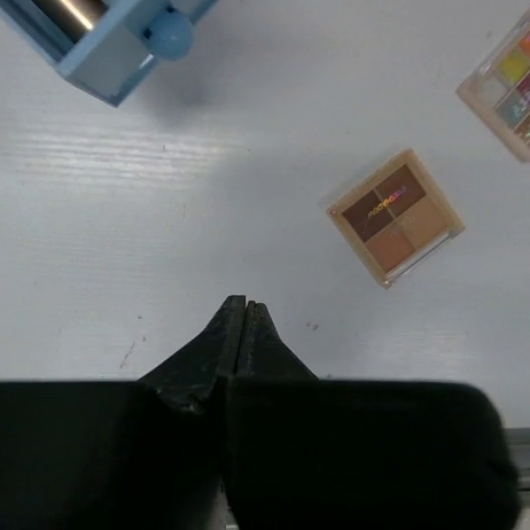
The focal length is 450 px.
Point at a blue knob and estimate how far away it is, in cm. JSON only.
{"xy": [168, 36], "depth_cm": 16.1}
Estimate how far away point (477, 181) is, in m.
0.304
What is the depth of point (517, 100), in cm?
29.5
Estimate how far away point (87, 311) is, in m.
0.299
